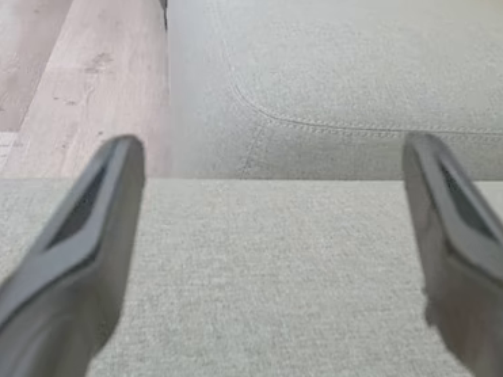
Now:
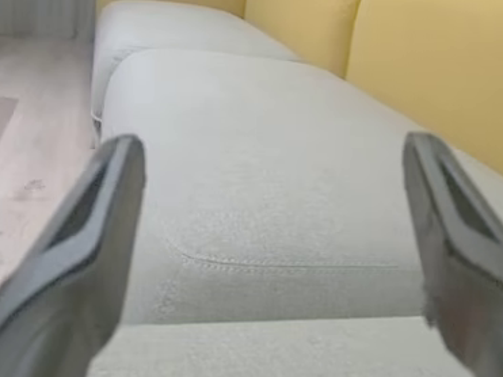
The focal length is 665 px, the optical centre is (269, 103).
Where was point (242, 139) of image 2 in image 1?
[321, 1]
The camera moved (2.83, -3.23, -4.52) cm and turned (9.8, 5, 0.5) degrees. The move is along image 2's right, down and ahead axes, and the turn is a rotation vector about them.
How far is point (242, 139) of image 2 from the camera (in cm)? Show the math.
Same point in image 1: (321, 1)
Lens distortion: small
Without the rotation = (321, 1) rotated by (-9.8, -5, -0.5) degrees = (262, 116)
Disparity in y = 116 − 139 = -23 px
Pixels from centre = 116 − 103 = 13 px
Depth = (focal length × move down − pixels from centre × move ahead) / disparity = (665 × (-3.23) − 13 × (-4.52)) / (-23) = (-2147.95 − (-58.76)) / (-23) = -2089.19 / (-23) = 90.8 cm
